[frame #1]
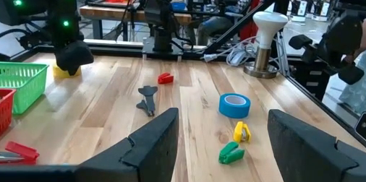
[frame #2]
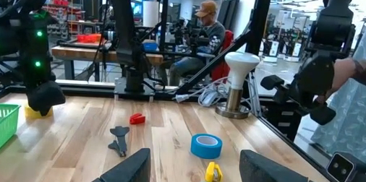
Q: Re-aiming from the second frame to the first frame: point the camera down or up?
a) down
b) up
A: a
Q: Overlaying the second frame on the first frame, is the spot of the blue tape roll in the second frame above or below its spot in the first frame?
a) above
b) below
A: b
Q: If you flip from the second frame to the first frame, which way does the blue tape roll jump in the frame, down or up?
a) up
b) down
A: a
